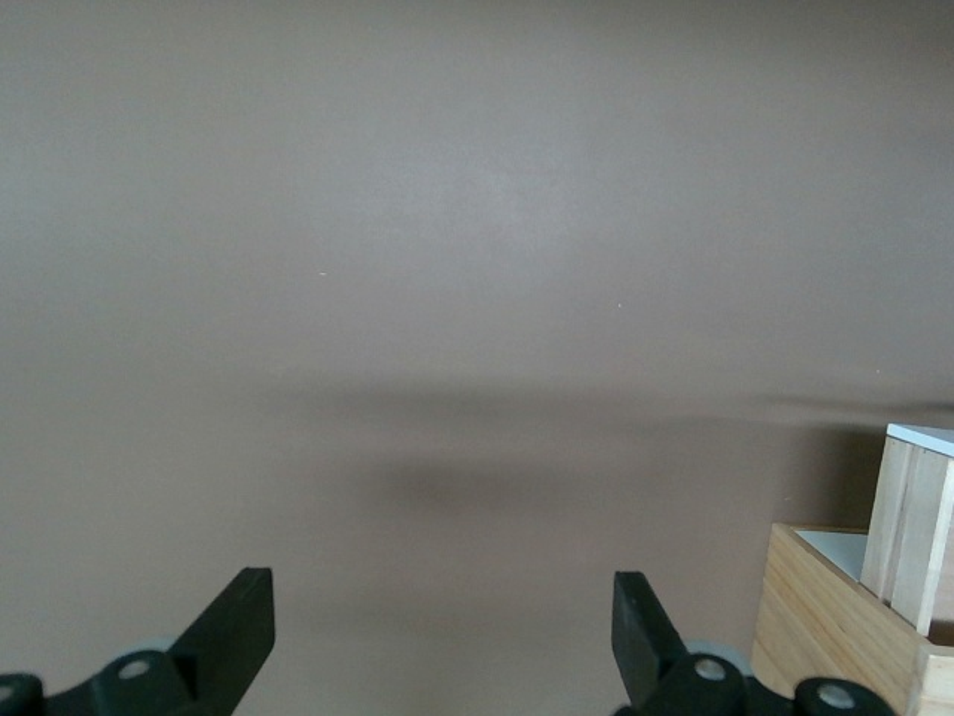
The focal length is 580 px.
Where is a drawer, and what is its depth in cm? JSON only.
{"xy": [915, 522], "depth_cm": 40.5}
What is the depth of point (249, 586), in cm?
13.7
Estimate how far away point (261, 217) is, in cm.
51.9
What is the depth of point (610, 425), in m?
0.551
